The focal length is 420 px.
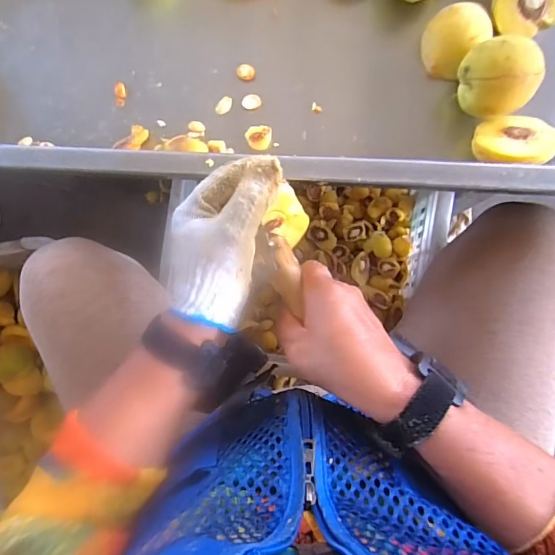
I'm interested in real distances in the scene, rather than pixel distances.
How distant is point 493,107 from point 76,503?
441 mm

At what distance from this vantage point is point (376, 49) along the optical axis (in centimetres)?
44.6

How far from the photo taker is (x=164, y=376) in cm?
28.8

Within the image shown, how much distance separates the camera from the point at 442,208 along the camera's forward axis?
0.538 metres

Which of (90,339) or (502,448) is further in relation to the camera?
(90,339)

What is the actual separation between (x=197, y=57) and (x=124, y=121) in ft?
0.318

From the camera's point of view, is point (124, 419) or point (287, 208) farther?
point (287, 208)

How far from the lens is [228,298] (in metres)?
0.290

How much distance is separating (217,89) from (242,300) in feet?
0.786

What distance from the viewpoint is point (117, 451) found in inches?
10.67

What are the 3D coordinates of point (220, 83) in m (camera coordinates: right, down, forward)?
(-0.057, -0.190, 0.428)

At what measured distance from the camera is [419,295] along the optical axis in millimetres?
467

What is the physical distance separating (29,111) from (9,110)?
2.3 centimetres

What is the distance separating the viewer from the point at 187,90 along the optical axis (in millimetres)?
431

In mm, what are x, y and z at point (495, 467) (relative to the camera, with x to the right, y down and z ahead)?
(125, 110, 245)

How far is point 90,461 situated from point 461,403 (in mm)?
237

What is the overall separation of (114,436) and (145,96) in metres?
0.330

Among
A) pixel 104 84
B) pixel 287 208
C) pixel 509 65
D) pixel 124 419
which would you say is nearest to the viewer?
pixel 124 419

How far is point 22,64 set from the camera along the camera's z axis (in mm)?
418

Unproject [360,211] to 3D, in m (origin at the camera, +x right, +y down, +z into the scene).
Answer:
(0.126, -0.099, 0.662)

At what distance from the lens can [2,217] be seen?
821 millimetres

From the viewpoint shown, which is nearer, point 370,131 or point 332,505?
point 332,505

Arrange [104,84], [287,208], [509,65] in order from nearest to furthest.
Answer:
1. [287,208]
2. [509,65]
3. [104,84]
